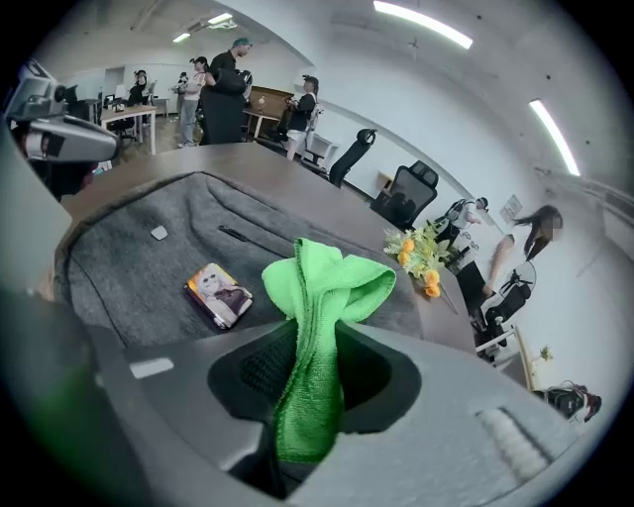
Question: Find the distance between the point at (253, 123) and the camera. Answer in meters.
Answer: Approximately 2.96 m.

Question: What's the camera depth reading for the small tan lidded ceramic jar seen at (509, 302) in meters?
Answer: I can't answer that: there isn't a small tan lidded ceramic jar in the photo.

Question: Report the depth value at the cloth seen at (323, 296). Answer in meters.
Answer: Approximately 0.10 m.

